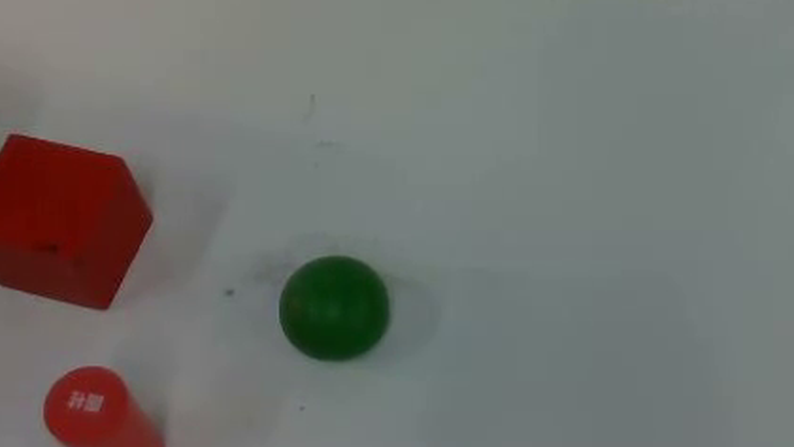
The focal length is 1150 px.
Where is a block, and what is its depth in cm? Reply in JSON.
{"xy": [55, 219], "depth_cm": 45.2}
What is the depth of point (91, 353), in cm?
47.9
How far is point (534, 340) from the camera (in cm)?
49.1
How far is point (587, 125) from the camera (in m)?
0.553
